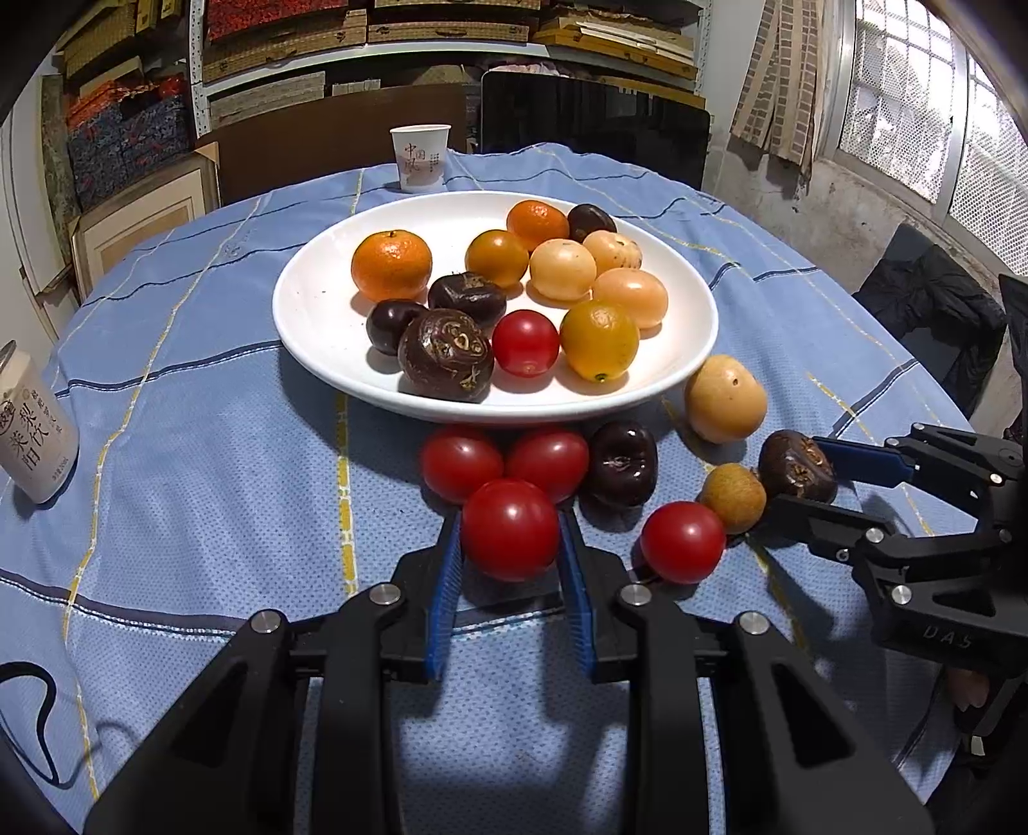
**Question:** Which side of the pale round fruit at (637, 291), right or left from the camera's view, can a gripper come in from sideways with no risk of bumping the paper cup at (419, 146)?
**Answer:** right

**Question:** With only the camera's flash lighting them and equally reflective surfaces, which should I tell someone will look dimmer, the paper cup at (419, 146) or the red tomato at (508, 523)?
**Answer:** the paper cup

**Question:** Which way, left or right, is the correct direction to pan the camera to centre the white plate at (319, 311)?
**Answer:** left

**Question:** With columns numbered from the right edge, is the column shift that would bring the white plate at (319, 311) to the centre negative or positive?
**Answer:** negative

